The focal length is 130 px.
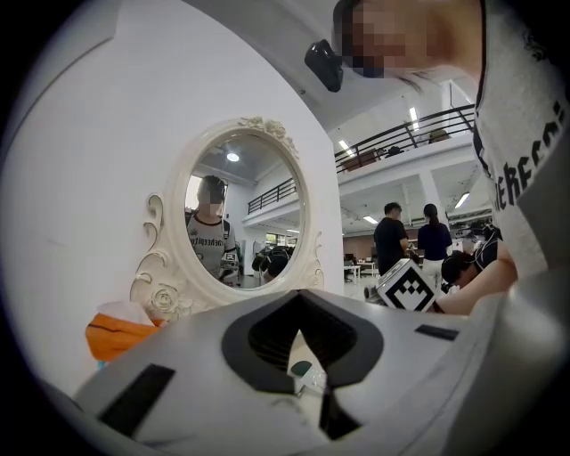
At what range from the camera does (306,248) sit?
528mm

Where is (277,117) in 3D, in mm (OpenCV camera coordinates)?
(-65, -535, 544)

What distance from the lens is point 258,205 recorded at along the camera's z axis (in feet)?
1.560

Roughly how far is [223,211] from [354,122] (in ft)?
13.822

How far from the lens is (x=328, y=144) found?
0.977 m

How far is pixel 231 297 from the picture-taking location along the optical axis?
12.30 inches

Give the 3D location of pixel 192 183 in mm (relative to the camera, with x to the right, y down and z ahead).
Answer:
(-263, -117, 304)

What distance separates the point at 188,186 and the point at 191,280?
23.5 cm

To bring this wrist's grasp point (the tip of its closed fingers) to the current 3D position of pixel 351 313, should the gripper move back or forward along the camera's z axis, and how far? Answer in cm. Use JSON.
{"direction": "back", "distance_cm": 4.4}

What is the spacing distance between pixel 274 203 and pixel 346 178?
2.886 metres

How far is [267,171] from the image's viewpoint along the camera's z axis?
51.4 cm

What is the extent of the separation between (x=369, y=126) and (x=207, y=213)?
4.252 m

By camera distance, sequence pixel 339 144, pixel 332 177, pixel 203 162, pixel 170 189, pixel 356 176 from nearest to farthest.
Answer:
pixel 170 189 → pixel 203 162 → pixel 332 177 → pixel 356 176 → pixel 339 144

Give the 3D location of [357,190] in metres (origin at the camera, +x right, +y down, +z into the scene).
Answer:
(1.513, -0.824, 2.790)

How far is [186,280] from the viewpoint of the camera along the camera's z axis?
0.251 m

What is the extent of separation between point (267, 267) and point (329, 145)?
1059 millimetres

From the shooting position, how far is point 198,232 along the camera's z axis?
0.307 m

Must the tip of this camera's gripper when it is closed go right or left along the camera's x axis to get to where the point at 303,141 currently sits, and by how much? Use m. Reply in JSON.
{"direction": "right", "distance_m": 0.062}

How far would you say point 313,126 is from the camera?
0.828 m

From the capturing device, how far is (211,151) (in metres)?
0.344

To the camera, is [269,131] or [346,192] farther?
[346,192]

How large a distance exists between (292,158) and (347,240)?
5.483 m

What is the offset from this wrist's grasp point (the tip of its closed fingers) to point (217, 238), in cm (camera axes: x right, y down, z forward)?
(-21.6, -2.0, 24.3)

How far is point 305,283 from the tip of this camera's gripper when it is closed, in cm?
42.9

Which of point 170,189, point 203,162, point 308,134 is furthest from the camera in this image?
point 308,134

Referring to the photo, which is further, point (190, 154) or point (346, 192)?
point (346, 192)

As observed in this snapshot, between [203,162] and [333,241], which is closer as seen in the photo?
[203,162]
